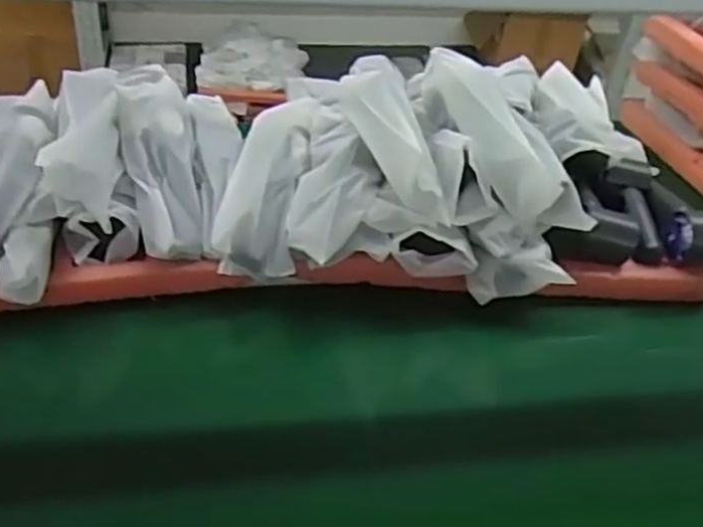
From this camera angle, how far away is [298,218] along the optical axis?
26.43 inches

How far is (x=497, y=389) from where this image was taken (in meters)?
0.788

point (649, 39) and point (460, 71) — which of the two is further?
point (649, 39)

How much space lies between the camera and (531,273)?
0.691m

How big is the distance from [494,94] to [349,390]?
0.351 metres

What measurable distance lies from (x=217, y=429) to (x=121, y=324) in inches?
6.81

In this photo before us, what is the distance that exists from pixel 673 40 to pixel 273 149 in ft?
1.910

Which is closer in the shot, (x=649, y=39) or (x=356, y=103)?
(x=356, y=103)

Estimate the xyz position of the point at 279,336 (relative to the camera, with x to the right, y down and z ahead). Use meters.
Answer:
(-0.078, 0.078, 0.774)

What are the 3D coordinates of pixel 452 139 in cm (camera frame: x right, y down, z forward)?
(9.6, -11.9, 70.3)

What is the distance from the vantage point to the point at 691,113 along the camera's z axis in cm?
97.1

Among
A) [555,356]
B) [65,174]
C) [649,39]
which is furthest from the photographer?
[649,39]

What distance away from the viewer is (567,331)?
781 millimetres

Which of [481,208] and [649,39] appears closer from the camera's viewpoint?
[481,208]

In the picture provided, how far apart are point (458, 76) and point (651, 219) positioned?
261 millimetres

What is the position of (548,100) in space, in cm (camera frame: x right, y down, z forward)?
(22.8, -19.0, 85.6)

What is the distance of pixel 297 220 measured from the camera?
2.211 feet

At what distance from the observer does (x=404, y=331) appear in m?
0.777

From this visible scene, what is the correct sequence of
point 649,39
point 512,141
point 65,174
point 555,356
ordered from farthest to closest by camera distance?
point 649,39 > point 555,356 > point 512,141 > point 65,174

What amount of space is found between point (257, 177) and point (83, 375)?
272 millimetres

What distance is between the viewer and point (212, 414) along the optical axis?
802 mm

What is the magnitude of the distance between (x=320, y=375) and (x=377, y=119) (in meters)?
0.297

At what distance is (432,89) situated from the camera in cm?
75.1
